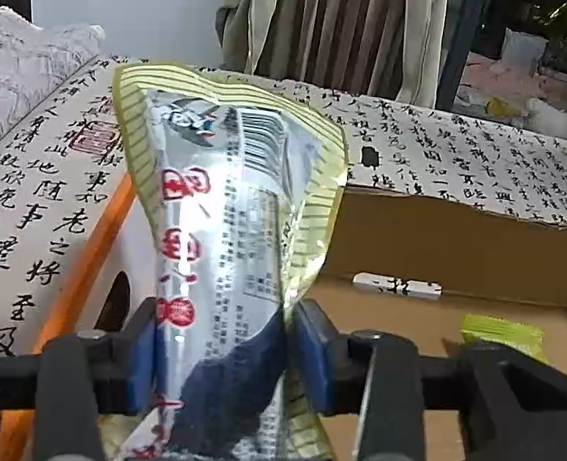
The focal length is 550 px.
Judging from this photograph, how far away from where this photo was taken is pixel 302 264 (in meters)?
0.167

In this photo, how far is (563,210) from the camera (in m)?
0.481

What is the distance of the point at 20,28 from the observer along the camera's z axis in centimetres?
55.0

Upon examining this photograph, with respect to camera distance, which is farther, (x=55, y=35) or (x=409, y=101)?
(x=409, y=101)

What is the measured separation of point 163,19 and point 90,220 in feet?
5.058

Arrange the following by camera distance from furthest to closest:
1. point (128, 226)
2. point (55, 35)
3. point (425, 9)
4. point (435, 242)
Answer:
point (425, 9), point (55, 35), point (435, 242), point (128, 226)

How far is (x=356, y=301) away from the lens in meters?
0.324

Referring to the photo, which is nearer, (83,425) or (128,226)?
(83,425)

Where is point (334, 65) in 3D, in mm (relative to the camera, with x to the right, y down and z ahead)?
(131, -409, 1319)

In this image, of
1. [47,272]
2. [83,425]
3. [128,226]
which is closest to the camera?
[83,425]

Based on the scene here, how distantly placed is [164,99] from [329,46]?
3.948ft

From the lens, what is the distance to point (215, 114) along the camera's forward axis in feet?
0.569

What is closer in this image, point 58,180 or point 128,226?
point 128,226

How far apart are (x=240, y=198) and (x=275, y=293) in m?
0.030

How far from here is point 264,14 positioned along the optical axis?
1.225 meters

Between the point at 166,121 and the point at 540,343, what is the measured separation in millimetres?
248

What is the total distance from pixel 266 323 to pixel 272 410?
23 mm

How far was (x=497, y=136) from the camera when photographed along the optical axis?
603mm

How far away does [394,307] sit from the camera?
1.072 feet

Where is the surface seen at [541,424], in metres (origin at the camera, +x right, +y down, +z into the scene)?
(0.037, 0.028, 0.069)

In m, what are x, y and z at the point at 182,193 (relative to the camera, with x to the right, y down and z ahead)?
(-0.028, -0.010, 0.150)

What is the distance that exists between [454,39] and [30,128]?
185.8cm

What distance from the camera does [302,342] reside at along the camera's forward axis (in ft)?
0.422
